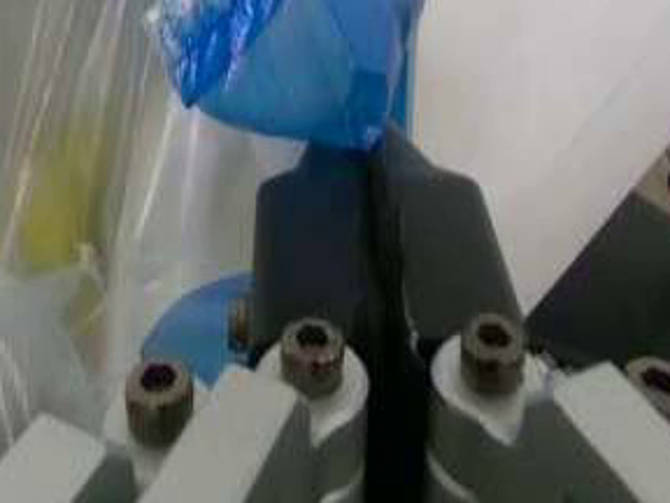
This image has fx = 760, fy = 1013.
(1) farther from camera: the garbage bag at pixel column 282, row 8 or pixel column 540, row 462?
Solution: The garbage bag at pixel column 282, row 8 is the farther one.
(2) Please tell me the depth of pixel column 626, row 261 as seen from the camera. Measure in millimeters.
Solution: I'd estimate 1219 mm.
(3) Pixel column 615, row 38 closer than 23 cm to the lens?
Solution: no
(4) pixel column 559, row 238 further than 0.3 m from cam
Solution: yes
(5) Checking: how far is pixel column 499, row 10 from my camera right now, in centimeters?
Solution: Around 45.2 cm.
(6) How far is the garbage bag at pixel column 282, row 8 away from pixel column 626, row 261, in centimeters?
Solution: I get 119.3 cm.
